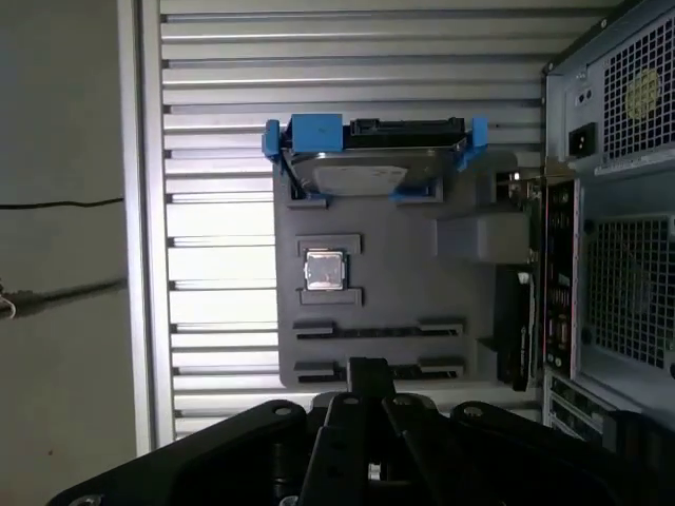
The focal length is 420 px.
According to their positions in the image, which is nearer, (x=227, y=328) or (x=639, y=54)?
(x=639, y=54)

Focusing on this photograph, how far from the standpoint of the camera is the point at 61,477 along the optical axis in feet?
4.035

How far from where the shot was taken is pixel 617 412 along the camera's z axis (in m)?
0.256

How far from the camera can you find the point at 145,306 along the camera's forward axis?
1.224ft

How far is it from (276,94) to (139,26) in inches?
5.26

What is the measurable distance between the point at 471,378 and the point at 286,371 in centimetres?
16.7

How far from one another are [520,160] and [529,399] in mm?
219

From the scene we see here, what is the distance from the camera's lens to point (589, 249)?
305mm

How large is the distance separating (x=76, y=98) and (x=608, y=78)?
1.324m

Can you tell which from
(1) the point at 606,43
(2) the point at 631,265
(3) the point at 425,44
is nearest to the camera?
(2) the point at 631,265

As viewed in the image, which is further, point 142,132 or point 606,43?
point 142,132

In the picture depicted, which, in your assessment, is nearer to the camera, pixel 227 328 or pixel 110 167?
pixel 227 328

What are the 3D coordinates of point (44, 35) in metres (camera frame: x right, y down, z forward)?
(-0.828, -0.629, 1.165)

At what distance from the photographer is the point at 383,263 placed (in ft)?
1.206

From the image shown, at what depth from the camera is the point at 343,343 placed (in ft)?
1.212

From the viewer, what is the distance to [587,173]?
304 millimetres

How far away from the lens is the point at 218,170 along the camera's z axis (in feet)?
1.219

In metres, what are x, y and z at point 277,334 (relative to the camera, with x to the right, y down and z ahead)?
(-0.054, 0.069, 0.376)

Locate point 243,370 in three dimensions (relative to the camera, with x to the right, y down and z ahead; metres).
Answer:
(-0.087, 0.103, 0.380)

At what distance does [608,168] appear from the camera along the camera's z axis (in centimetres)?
28.0

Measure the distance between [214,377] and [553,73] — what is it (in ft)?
1.316

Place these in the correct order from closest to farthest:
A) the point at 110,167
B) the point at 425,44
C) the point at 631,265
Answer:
the point at 631,265 < the point at 425,44 < the point at 110,167

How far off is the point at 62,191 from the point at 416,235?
119.7cm
